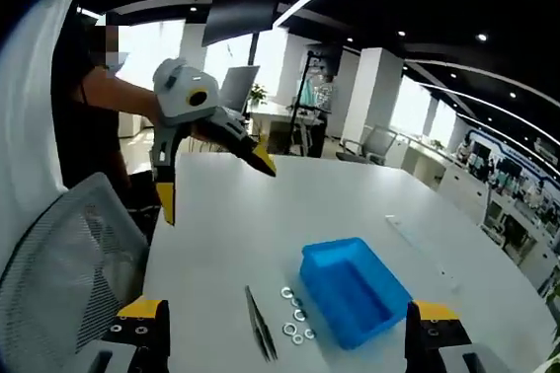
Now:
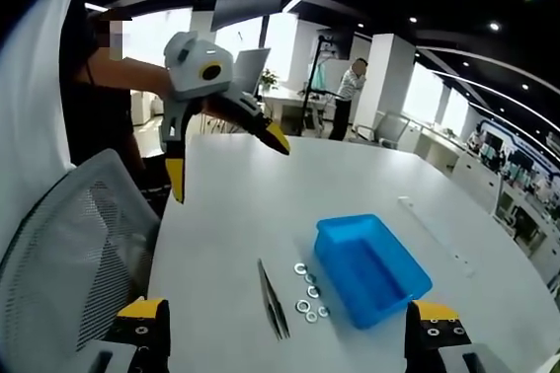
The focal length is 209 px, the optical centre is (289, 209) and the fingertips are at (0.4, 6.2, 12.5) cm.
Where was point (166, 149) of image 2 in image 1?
[157, 173]
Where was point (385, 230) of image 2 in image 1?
[370, 252]
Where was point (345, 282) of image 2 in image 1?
[330, 305]
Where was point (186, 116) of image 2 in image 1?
[175, 142]
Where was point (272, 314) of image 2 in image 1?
[260, 337]
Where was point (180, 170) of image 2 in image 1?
[170, 194]
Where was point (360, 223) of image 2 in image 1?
[345, 246]
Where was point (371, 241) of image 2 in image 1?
[357, 263]
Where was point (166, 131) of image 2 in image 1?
[156, 156]
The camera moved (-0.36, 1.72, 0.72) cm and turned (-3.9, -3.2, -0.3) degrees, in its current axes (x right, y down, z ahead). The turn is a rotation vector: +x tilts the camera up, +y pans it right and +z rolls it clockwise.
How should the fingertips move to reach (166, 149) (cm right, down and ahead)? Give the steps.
Same point in image 1: (157, 173)
Lens distortion: too large to triangulate
Depth by eye ≈ 19.4 cm
Right of the camera ≈ -13.5 cm
Down from the camera ≈ -6.6 cm
Offset = (right, down, depth) - fingertips = (-13.5, -6.6, 19.4) - (0.4, 6.2, 12.5) = (-13.9, -12.8, 6.9) cm
Would the fingertips close on that exact spot? no
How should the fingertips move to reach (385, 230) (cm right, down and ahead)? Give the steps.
Same point in image 1: (370, 252)
Lens distortion: small
Corrected for the turn = (370, 252) rotated by (3.9, 3.2, 0.3) degrees = (382, 239)
Shift in y = 239 - 230 = 9 px, too small to triangulate
Depth by eye ≈ 32.1 cm
Right of the camera ≈ 16.0 cm
Down from the camera ≈ 3.5 cm
Offset = (right, down, depth) - fingertips = (16.0, 3.5, 32.1) - (0.4, 6.2, 12.5) = (15.6, -2.7, 19.6) cm
Would the fingertips close on that exact spot? no
